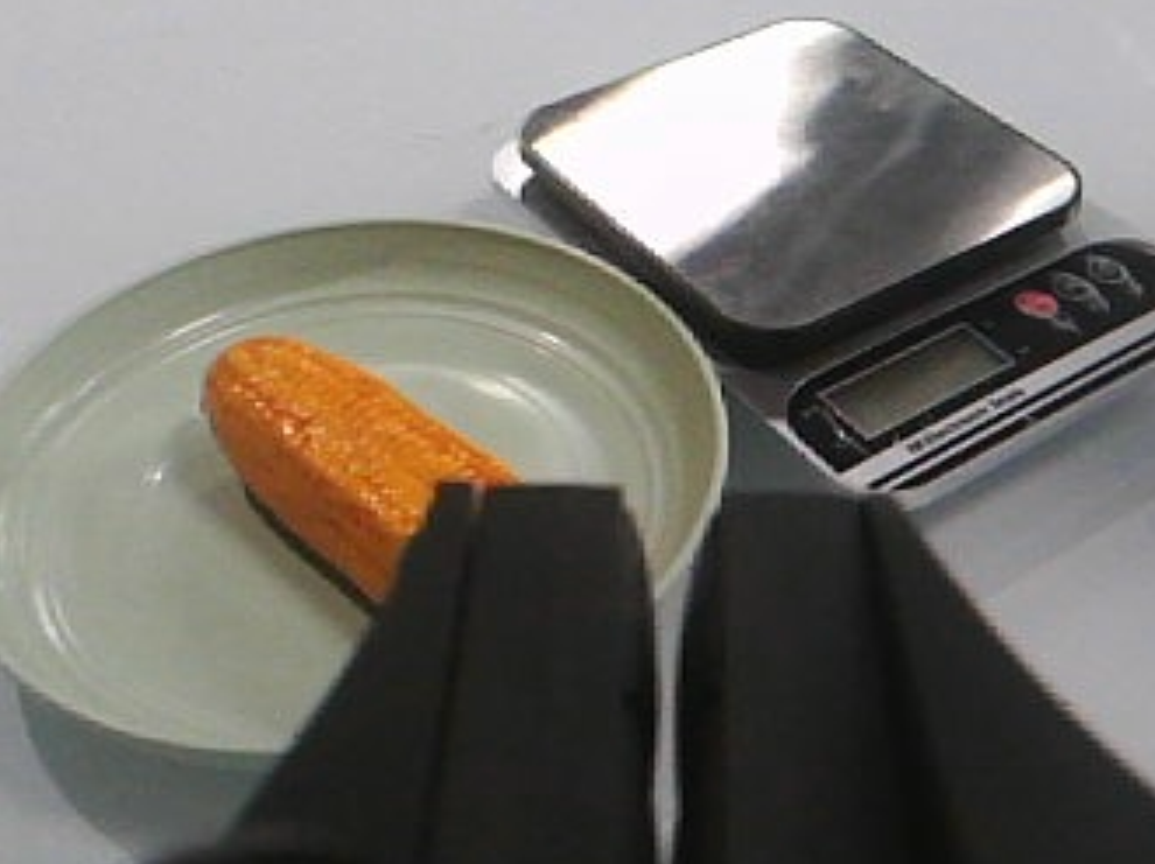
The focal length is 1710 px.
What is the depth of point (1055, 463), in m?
0.48
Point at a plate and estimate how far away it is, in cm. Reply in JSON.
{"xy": [124, 578], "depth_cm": 43.3}
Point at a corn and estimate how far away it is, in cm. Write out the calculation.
Location: (334, 449)
Opposite edges: (277, 520), (393, 390)
Apparent size = sqrt((393 - 277)**2 + (520 - 390)**2) = 174 px
True size ~ 4.3 cm
Depth = focal length * true size / apparent size = 1710 * 4.3 / 174 = 42.3 cm
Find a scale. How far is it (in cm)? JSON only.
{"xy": [894, 274], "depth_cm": 49.1}
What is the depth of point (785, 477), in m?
0.46
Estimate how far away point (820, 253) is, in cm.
49.8
